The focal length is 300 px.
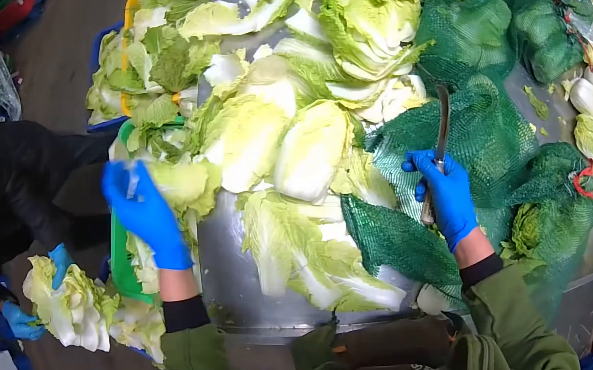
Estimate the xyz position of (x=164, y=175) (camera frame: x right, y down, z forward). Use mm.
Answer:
(-276, -20, 575)

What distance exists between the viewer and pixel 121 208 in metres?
0.35

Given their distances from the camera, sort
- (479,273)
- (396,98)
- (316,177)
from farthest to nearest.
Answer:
(396,98) > (316,177) > (479,273)

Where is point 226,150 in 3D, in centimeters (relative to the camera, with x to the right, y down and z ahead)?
(-13.9, -6.7, 57.6)

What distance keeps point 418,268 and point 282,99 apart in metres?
0.44

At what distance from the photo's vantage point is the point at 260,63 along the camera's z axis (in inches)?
22.01

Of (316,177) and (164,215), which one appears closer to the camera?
(164,215)

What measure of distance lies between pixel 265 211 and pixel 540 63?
2.546 feet

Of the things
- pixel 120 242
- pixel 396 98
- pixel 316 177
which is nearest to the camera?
pixel 316 177

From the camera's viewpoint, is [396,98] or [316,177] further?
[396,98]

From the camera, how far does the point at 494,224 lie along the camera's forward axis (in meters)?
0.53

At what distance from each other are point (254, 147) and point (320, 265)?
0.26m

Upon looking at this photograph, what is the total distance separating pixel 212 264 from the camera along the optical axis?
1.977 ft

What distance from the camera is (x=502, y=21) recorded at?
0.54m

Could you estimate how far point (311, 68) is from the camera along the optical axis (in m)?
0.58

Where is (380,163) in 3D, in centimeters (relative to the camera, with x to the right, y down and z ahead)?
(17.1, -4.4, 58.8)

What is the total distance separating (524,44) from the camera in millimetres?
537

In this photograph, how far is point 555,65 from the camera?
49.0cm

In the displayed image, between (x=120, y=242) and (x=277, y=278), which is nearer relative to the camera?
(x=277, y=278)

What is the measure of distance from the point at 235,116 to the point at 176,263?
32.7 centimetres

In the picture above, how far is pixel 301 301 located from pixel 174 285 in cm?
29.8

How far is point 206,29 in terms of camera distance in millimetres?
609

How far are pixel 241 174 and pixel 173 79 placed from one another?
40.3cm
